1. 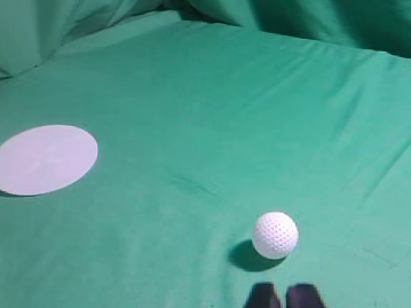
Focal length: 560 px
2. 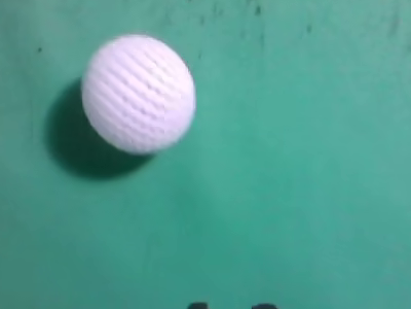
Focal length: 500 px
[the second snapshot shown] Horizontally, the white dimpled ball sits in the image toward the left.
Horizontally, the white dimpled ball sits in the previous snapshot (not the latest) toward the right.
